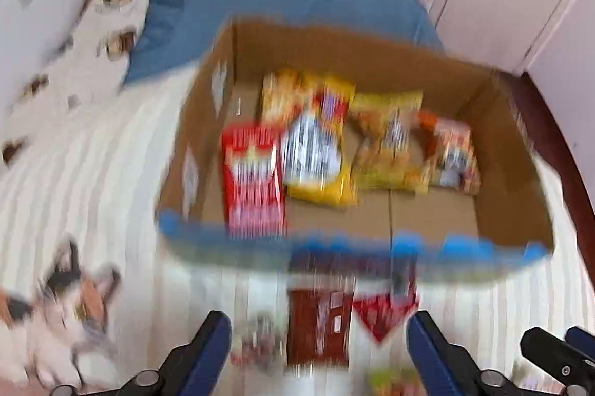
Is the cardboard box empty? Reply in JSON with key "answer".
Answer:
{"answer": "no"}
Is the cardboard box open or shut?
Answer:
The cardboard box is open at the top.
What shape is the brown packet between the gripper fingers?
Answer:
The brown packet is roughly rectangular.
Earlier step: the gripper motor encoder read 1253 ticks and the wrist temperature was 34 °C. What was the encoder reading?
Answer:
The gripper motor encoder read 1253 ticks.
I'm curious how wide the dark red packet at [318, 330] is.
Answer:
5.8 cm
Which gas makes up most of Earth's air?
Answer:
Nitrogen makes up most of Earth's air.
